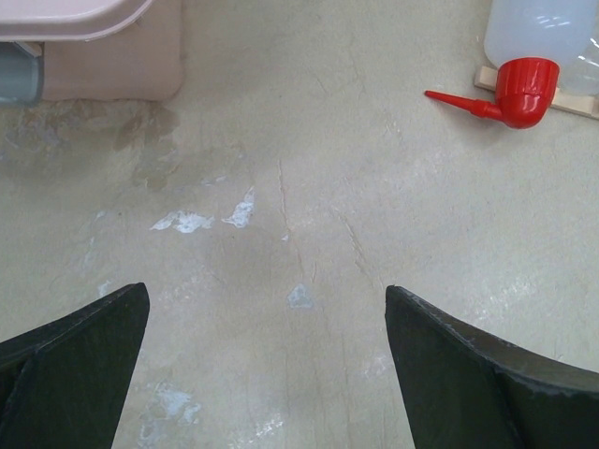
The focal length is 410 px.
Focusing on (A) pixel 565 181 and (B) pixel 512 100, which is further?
(A) pixel 565 181

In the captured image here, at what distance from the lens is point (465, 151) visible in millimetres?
289

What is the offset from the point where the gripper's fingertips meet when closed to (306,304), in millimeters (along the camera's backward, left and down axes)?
(-130, -17, 30)

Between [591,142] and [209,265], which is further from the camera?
[591,142]

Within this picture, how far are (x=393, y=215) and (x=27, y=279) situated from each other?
0.255 meters

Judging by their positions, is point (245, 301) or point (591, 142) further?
point (591, 142)

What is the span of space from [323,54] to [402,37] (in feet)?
0.192

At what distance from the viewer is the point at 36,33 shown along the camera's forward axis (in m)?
0.136

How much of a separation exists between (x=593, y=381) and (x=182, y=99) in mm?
273

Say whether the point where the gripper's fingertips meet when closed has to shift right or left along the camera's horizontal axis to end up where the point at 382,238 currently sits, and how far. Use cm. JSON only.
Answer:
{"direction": "right", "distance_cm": 7.0}

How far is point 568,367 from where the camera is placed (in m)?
0.080

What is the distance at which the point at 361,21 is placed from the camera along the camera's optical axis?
0.289 metres

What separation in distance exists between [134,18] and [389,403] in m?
0.268

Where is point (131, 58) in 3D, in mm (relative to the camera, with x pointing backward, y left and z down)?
(-196, 83, -82)

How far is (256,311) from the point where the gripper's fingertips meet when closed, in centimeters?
13.3

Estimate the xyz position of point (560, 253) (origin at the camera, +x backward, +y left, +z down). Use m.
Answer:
(-0.290, -0.184, 0.021)

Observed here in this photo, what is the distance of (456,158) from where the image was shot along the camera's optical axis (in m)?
0.289

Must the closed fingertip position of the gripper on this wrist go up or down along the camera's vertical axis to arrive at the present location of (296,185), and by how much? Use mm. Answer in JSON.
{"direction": "up", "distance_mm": 52}

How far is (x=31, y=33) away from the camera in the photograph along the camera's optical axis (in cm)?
13.6

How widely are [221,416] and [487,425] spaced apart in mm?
233

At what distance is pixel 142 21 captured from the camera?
167mm

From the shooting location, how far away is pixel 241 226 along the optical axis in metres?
0.277

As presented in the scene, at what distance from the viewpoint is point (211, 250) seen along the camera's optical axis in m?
0.275

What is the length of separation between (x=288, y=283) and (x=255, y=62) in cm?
15.7

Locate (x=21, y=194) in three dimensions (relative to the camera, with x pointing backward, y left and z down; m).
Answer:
(-0.268, 0.191, -0.021)
